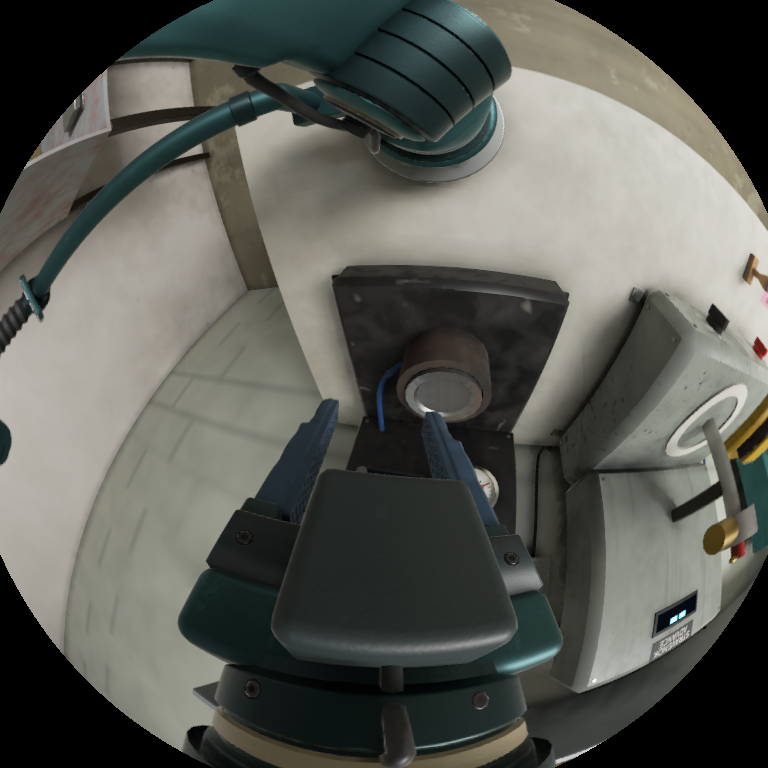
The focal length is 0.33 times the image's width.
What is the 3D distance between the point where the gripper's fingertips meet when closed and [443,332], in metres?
0.191

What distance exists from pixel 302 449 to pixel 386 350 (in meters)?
0.291

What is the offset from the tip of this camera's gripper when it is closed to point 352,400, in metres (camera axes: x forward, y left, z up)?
(0.439, 0.074, -0.018)

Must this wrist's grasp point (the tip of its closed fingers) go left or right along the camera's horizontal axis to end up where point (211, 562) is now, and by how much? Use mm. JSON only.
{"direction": "left", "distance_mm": 36}

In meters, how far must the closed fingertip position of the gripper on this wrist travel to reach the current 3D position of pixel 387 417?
0.354

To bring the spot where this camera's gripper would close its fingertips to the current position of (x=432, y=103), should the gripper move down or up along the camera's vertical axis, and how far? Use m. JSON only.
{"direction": "up", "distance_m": 0.125}

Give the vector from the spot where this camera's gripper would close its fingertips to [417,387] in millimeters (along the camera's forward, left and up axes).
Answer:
(153, -45, 17)

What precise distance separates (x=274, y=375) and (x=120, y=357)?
0.807m

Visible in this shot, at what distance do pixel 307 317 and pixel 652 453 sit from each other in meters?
0.755

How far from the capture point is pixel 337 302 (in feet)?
1.112

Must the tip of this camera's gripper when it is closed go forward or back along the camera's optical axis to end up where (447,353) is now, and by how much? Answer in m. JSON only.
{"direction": "forward", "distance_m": 0.122}

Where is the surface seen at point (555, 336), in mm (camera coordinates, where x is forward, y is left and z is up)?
(289, -236, 65)

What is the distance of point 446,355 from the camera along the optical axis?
28.7cm

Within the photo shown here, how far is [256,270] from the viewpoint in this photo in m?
1.378

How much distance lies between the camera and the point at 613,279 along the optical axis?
0.241m

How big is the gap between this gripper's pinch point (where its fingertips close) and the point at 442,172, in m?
0.248

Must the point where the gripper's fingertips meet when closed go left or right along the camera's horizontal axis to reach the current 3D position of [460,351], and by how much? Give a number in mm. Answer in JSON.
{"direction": "right", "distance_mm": 94}

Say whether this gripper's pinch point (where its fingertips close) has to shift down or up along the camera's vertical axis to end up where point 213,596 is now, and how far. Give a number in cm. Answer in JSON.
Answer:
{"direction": "down", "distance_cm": 2.0}

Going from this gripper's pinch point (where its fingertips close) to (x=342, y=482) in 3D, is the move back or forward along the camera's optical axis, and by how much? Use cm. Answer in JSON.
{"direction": "back", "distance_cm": 12.3}

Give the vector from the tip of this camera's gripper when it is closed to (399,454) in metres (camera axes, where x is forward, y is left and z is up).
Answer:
(0.293, -0.031, -0.110)
